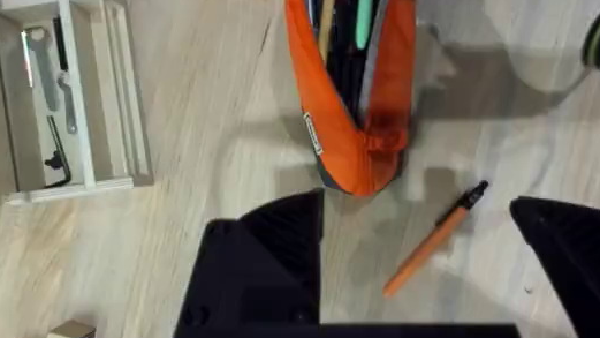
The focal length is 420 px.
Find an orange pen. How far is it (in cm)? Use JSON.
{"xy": [448, 225], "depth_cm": 40.3}
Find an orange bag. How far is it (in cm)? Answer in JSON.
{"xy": [358, 151], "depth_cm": 32.4}
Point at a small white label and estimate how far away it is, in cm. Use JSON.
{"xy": [308, 117], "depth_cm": 35.2}
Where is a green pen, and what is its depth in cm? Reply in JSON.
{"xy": [364, 15], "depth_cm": 33.6}
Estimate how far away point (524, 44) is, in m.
0.41
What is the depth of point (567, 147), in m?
0.41
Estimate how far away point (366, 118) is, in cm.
32.4
